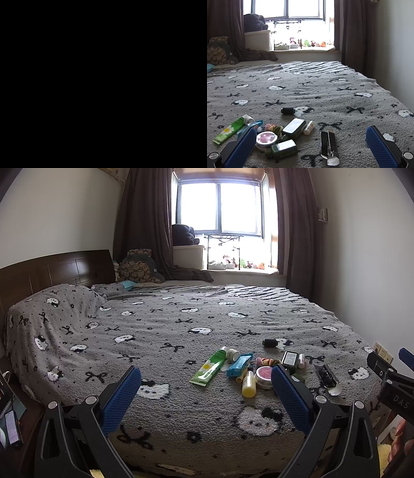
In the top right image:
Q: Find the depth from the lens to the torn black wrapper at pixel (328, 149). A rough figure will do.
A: about 12 inches
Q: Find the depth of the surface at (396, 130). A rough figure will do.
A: about 14 inches
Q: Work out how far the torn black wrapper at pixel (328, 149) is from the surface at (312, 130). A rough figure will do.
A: about 4 inches
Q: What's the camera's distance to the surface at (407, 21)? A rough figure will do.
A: about 42 inches
